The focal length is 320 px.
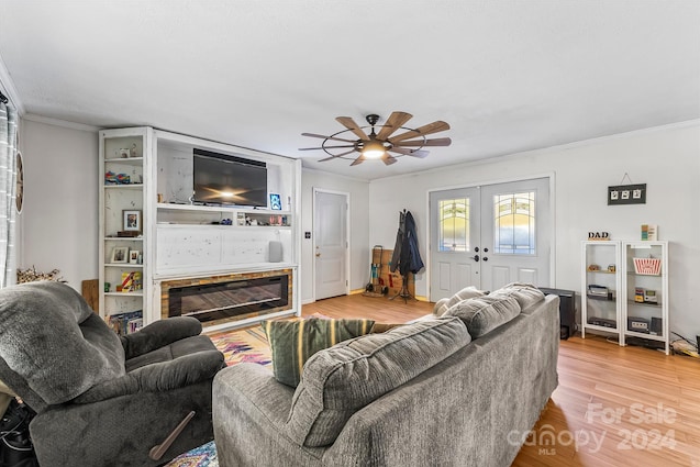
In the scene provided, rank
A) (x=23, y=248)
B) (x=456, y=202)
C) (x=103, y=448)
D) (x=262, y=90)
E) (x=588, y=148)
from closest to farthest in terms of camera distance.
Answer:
1. (x=103, y=448)
2. (x=262, y=90)
3. (x=23, y=248)
4. (x=588, y=148)
5. (x=456, y=202)

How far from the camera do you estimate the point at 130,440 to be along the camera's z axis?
147 cm

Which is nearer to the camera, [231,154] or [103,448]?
[103,448]

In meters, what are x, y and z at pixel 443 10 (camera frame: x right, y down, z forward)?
(0.48, -1.15, 1.63)

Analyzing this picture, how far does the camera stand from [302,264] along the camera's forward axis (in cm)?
544

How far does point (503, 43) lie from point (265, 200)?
3.46 meters

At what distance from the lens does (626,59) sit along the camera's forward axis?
6.84ft

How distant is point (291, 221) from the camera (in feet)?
15.5

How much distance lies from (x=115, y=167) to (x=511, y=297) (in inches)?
164

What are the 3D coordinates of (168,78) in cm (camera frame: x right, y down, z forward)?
(-135, -115, 235)

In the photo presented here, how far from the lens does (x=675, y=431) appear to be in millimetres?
2003

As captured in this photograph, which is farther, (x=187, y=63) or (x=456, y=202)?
(x=456, y=202)

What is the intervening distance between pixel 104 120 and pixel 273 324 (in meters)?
3.33

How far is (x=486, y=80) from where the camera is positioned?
2.38m

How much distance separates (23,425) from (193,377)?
0.95 m

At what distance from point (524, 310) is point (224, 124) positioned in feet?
10.5

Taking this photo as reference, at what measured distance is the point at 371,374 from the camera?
929 mm

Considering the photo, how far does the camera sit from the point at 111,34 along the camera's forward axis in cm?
183

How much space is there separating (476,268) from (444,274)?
566 mm

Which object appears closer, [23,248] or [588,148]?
[23,248]

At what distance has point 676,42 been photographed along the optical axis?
6.21ft

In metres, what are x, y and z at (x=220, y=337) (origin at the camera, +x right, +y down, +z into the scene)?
(-1.54, 1.24, 3.77)

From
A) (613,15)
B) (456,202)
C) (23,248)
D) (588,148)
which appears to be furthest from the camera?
(456,202)
